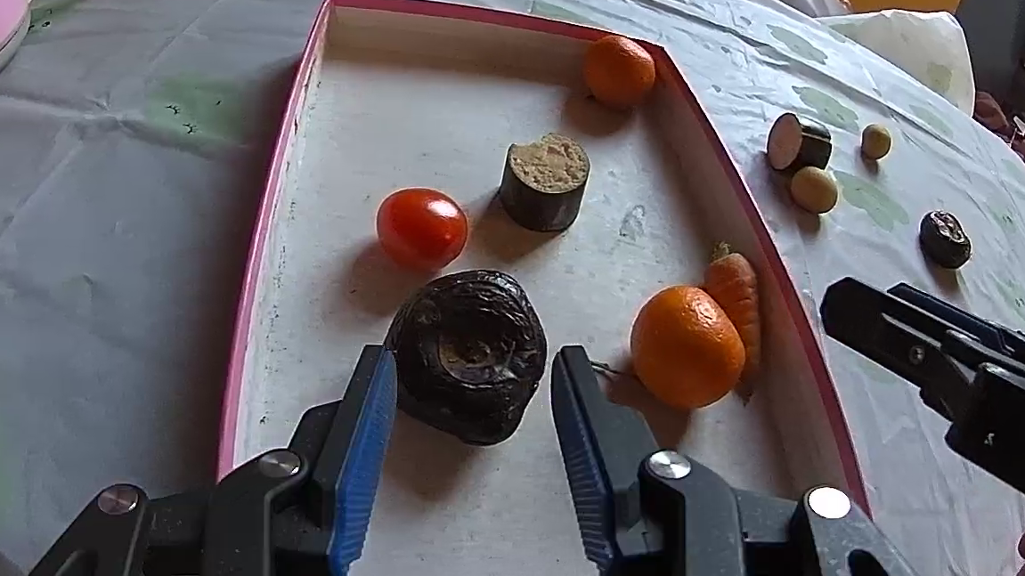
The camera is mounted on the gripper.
Operator: I want to know how far the orange at pixel (689, 354) is from the camera.
Robot: 0.153 meters
Operator: What's the camera's distance to the cut dark stub at pixel (798, 141)?
Robot: 0.266 meters
Operator: need width of the tomato
Robot: 0.030 meters
Operator: How far does the camera sit from the tomato?
Robot: 0.175 meters
